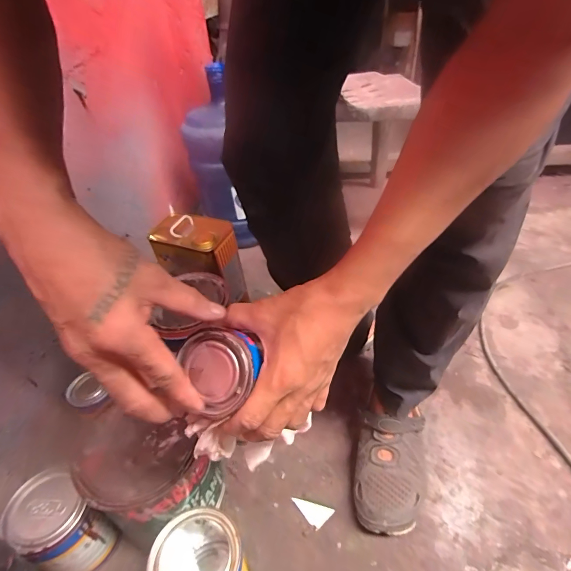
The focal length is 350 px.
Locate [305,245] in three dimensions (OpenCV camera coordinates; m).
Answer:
(0.032, -0.063, 0.547)

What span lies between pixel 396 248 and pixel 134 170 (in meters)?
0.756

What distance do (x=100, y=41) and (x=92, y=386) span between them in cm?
68.5

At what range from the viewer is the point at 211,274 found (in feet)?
2.214

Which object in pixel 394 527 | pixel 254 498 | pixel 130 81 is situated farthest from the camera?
pixel 130 81

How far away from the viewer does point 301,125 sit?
0.487 metres

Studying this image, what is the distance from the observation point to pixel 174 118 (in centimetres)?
109.1

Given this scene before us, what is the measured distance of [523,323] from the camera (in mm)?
778

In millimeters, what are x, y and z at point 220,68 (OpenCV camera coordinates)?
(-162, -544, 882)

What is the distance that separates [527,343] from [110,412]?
2.656 feet

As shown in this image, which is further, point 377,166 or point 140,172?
point 377,166

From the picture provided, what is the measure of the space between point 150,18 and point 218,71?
11.95 inches

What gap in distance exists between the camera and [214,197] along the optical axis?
1.011m

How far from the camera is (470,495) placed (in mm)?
533

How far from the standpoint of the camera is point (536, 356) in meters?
0.725

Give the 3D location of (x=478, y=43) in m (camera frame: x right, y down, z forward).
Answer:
(0.138, -0.174, 0.249)

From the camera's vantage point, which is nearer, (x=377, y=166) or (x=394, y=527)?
(x=394, y=527)

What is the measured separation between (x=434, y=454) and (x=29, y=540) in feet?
1.940

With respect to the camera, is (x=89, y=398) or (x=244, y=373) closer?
(x=244, y=373)

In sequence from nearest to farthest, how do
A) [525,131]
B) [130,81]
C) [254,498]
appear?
[525,131], [254,498], [130,81]

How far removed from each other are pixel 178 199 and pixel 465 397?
37.76 inches

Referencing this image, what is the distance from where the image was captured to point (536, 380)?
68.5 centimetres

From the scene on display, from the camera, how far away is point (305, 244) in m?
0.547
